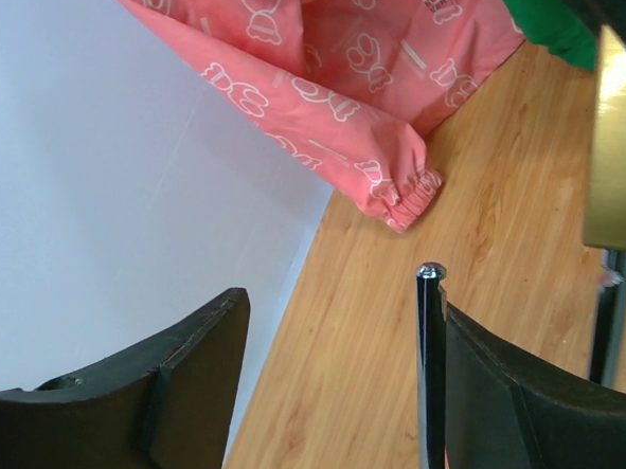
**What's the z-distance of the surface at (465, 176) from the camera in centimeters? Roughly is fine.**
47

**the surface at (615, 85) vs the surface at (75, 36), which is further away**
surface at (75, 36)

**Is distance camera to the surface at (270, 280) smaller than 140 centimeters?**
yes

